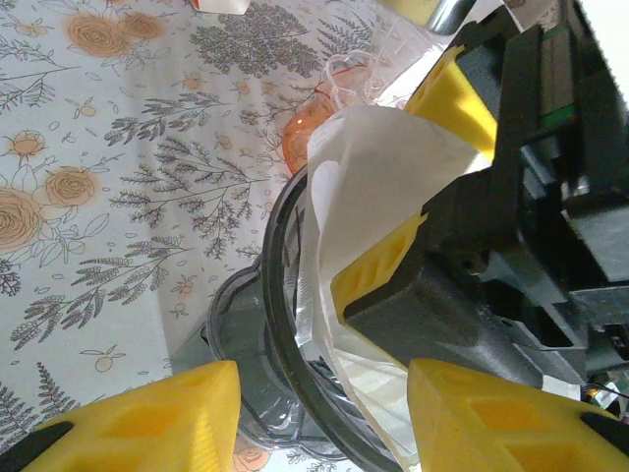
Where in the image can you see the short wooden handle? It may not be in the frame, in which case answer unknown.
unknown
Point to the tilted dripper, then give the depth in cm. It may not be in the frame, in which case answer unknown.
[245, 333], 16.0 cm
Give me the direct distance from the spot at [253, 194] to the spot at [479, 245]. Tell me briefly.
It's about 25.6 cm.
